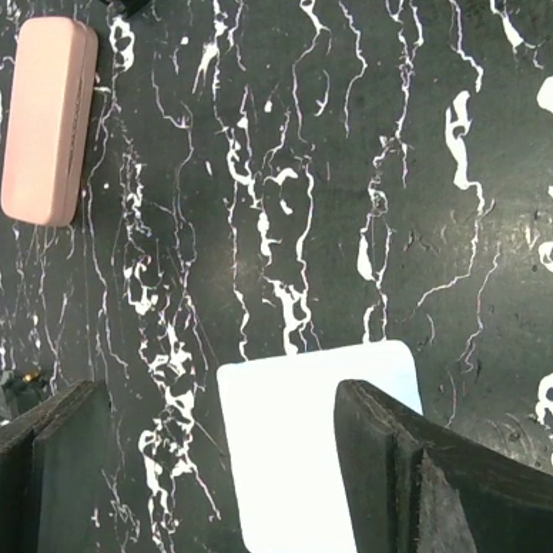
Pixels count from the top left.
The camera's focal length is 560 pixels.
The distance between the camera and the pink case comes out to 43.4 cm.
The estimate for the length of the pink case is 16.0 cm.
